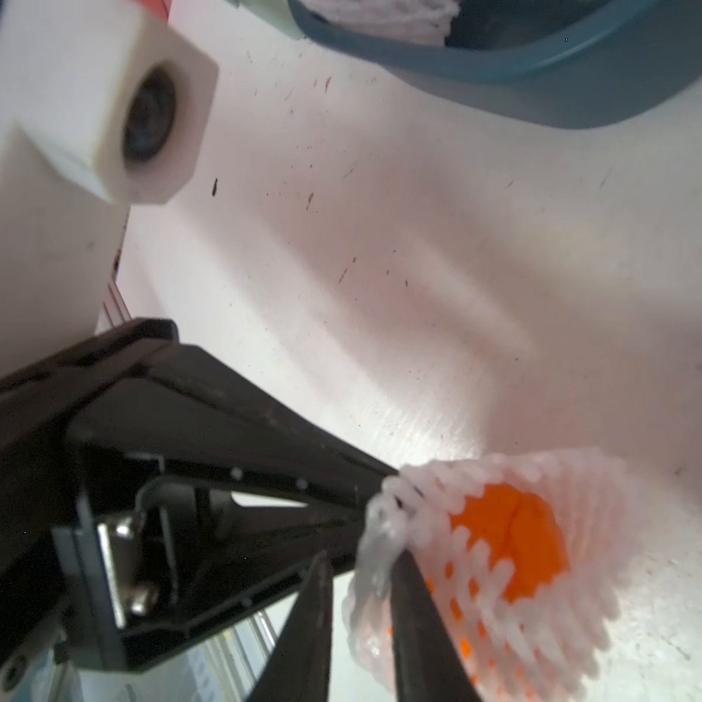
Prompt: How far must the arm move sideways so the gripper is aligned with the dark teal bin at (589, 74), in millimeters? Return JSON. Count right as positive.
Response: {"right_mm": 54}

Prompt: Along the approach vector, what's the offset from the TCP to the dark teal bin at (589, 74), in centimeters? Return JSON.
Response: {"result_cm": 5}

